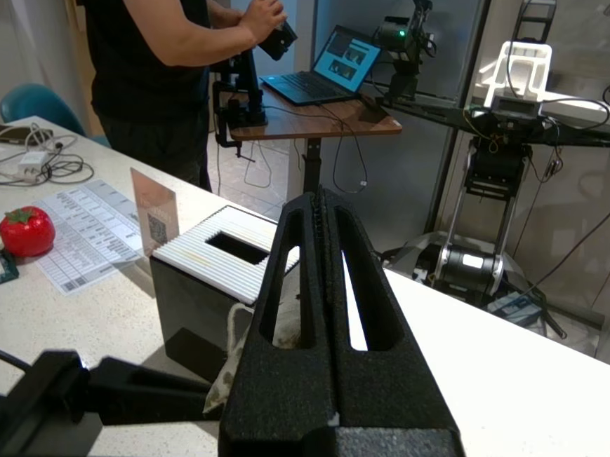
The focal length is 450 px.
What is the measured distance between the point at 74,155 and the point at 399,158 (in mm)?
1103

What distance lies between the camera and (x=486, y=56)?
4.878ft

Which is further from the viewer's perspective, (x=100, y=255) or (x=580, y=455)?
(x=100, y=255)

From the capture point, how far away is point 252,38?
1074 mm

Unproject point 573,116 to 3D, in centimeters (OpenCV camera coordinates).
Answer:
(80.6, -33.8, 139.5)

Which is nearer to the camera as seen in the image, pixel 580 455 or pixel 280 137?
pixel 580 455

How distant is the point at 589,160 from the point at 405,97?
61.3 cm

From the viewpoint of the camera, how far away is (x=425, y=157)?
162.1 cm

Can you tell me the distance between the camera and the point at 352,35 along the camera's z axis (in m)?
1.550

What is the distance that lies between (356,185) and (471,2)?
0.748m

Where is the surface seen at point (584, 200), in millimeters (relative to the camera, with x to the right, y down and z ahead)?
(897, -90, 1500)

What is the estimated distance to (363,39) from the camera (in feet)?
4.900

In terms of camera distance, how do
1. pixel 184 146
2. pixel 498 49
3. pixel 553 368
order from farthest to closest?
pixel 498 49, pixel 184 146, pixel 553 368

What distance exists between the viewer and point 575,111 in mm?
1391

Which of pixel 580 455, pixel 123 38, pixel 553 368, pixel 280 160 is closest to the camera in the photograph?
pixel 580 455

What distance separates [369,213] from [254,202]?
0.674m

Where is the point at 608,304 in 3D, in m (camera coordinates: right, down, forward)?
(1.015, 0.256, 1.569)

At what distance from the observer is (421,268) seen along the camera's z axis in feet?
5.313

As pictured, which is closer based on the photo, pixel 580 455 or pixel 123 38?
pixel 580 455

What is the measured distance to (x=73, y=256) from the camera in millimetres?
712

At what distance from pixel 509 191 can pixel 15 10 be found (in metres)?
2.244

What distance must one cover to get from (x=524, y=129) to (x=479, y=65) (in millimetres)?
406

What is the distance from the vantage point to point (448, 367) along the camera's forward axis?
1.883ft
